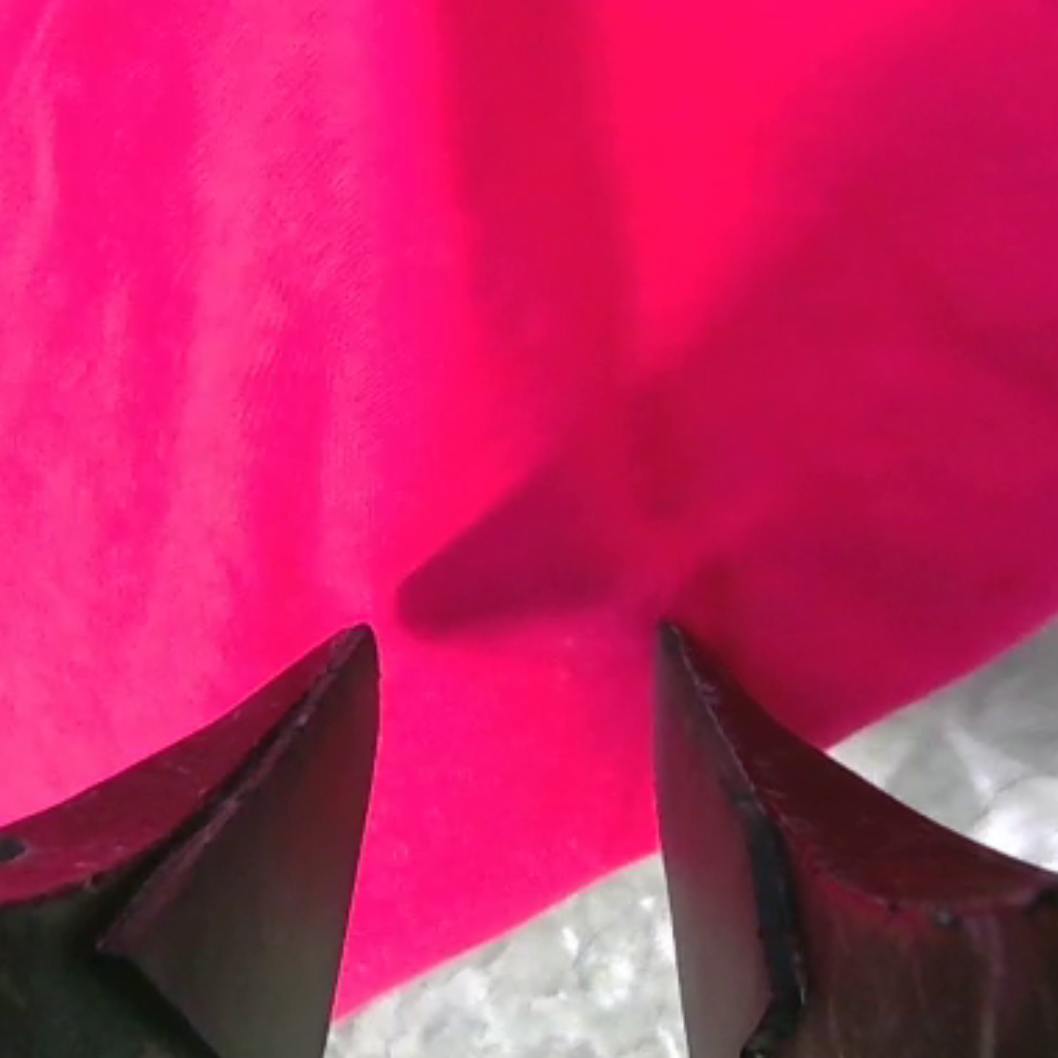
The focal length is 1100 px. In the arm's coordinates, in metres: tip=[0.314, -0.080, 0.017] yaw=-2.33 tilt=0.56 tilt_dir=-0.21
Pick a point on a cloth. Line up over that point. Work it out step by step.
Cloth: pixel (182, 266)
Where the gripper would land: (527, 632)
Error right in the picture ≈ -0.048 m
Error up in the picture ≈ 0.049 m
Picture right, in the arm's axes = (cos(yaw), sin(yaw)) = (cos(-2.33), sin(-2.33)) = (-0.688, -0.725)
Picture up, in the arm's axes = (-sin(yaw), cos(yaw)) = (0.725, -0.688)
Move = error right · picture right + error up · picture up = -0.048 · (-0.688, -0.725) + 0.049 · (0.725, -0.688) = (0.069, 0.001) m
Goal = tip + move = (0.314, -0.080) + (0.069, 0.001) = (0.383, -0.079) m
Length of the move = √(0.069² + 0.001²) = 0.069 m
Lined up before the move (within 0.02 m)? 0.069 ≥ 0.02, so no
